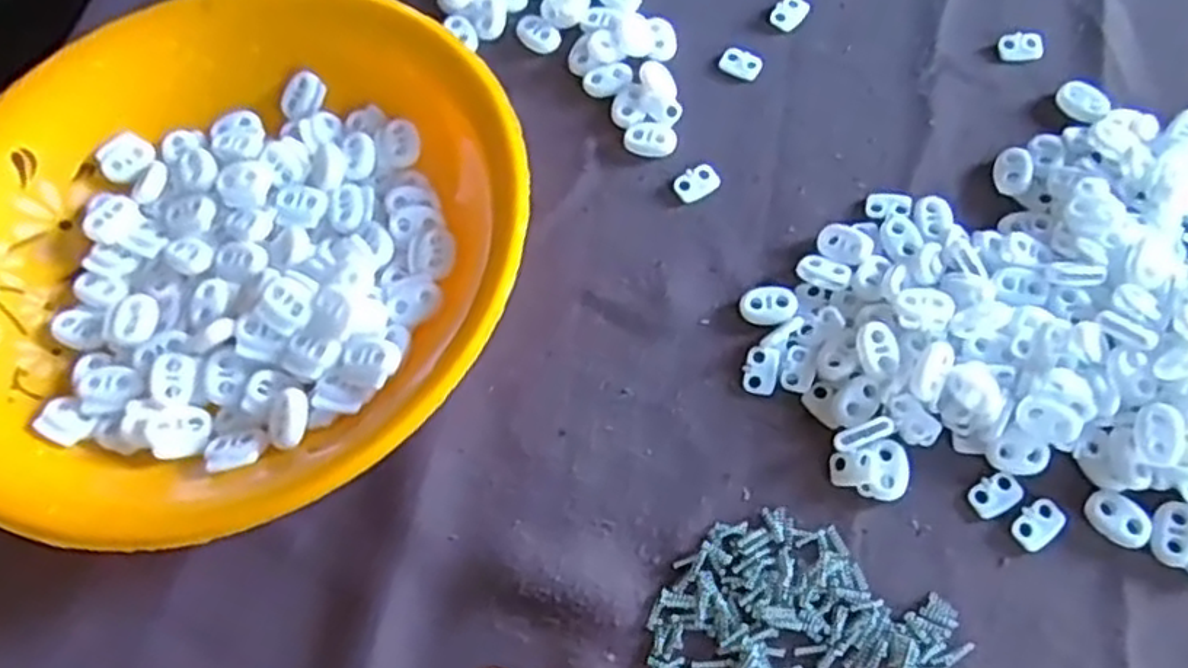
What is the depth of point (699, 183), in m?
0.381
